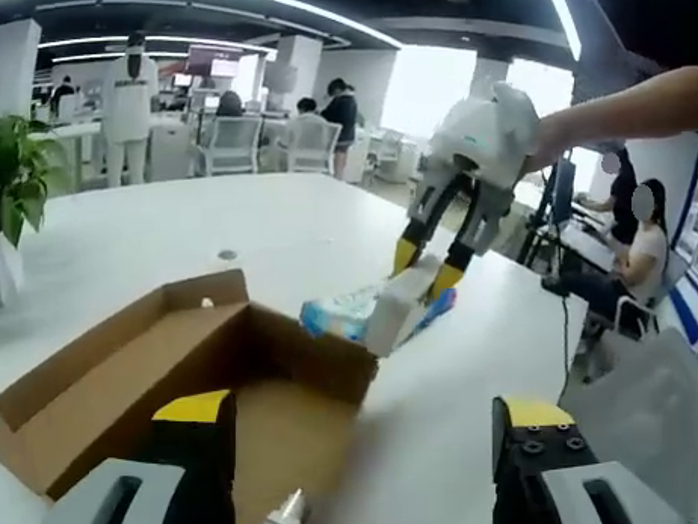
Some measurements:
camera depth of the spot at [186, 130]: 2661 mm.
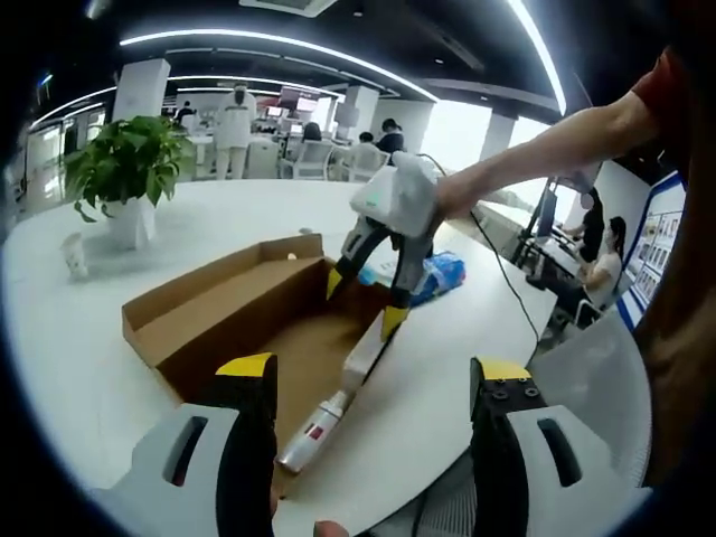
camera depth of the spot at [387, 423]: 238 mm.
